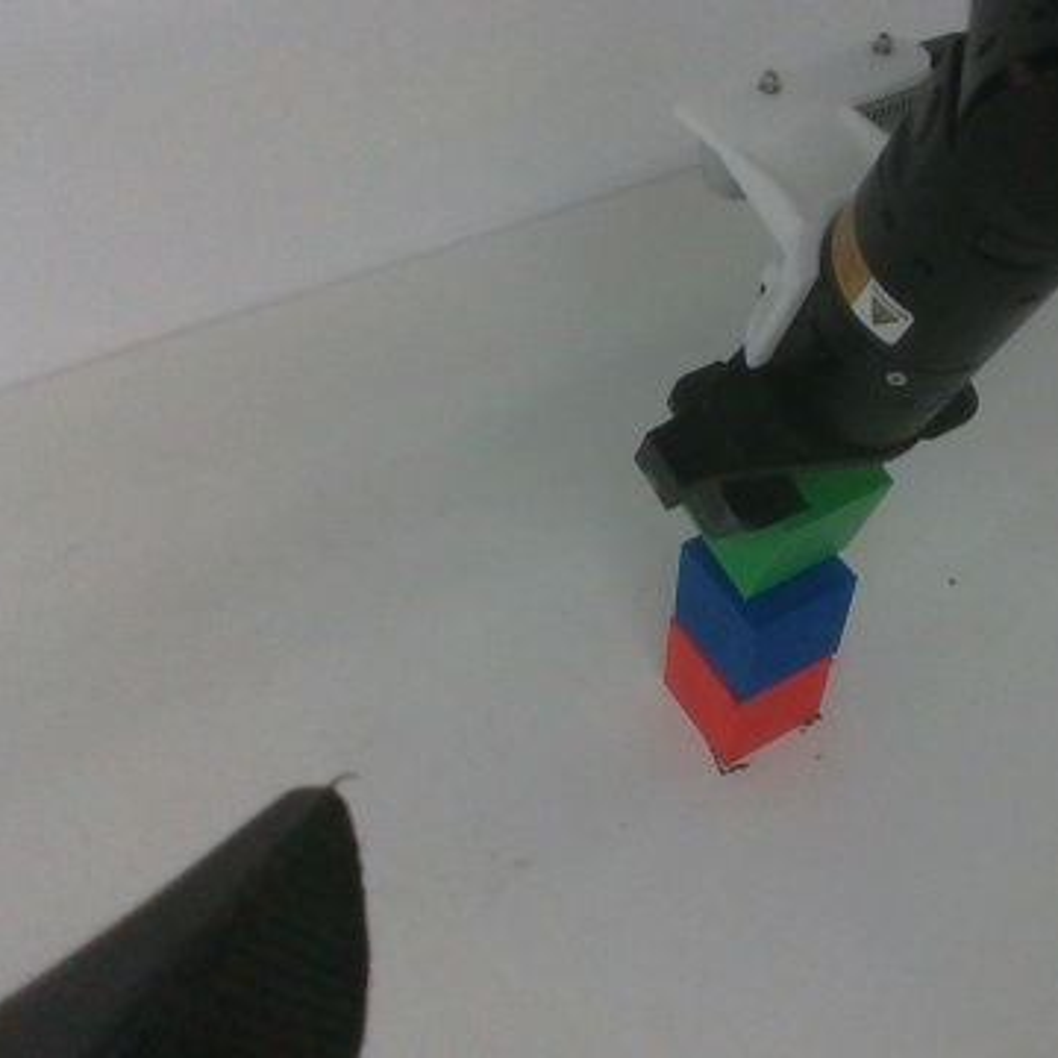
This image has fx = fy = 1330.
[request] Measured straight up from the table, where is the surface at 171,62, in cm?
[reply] 14.7
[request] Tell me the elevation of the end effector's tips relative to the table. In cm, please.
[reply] 39.4
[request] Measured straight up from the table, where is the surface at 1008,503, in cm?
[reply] 0.0
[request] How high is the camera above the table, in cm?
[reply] 50.5
